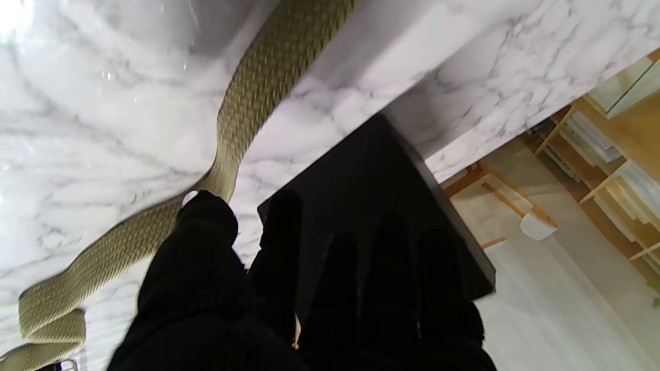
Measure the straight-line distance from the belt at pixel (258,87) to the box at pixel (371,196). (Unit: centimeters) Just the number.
11.4
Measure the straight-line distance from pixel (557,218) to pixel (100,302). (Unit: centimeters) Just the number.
69.6
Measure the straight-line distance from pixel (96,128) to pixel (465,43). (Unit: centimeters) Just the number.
22.1
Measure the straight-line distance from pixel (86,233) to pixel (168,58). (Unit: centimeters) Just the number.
15.4
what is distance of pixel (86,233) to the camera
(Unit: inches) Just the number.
7.7
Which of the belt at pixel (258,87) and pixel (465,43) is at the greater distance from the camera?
pixel (465,43)
